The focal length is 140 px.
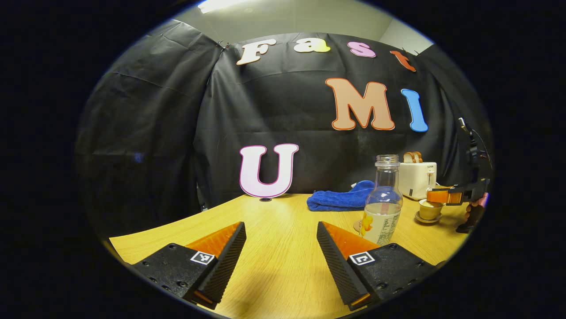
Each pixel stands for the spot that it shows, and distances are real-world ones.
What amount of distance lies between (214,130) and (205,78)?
0.498 m

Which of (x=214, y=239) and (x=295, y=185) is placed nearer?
(x=214, y=239)

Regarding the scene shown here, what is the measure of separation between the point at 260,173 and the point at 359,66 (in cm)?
94.9

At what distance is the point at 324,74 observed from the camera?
0.631 metres

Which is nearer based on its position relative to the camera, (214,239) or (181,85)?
(214,239)

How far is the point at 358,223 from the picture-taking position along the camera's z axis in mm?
301

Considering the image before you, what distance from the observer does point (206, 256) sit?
0.204ft

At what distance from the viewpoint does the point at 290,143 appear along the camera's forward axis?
0.730 meters

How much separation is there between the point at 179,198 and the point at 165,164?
22.8cm

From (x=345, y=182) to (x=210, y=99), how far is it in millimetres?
995

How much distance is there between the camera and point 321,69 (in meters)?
0.634

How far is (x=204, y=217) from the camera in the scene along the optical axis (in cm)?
34.1

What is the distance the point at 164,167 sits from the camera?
21.40 inches

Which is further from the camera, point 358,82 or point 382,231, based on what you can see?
point 358,82

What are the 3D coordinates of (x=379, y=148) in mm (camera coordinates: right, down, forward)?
(493, -78, 615)

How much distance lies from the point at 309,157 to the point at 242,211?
43.5cm

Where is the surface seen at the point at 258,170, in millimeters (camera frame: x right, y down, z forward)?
(-132, 49, 707)

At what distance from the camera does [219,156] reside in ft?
2.440

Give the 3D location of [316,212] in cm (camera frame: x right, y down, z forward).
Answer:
(10.5, 18.6, 42.6)

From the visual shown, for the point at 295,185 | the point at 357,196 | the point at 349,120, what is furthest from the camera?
the point at 295,185

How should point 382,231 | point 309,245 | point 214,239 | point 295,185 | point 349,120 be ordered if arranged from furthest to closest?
point 295,185 → point 349,120 → point 309,245 → point 382,231 → point 214,239

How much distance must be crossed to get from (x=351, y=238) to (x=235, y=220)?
0.334 meters

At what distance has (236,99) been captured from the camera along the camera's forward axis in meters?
0.776
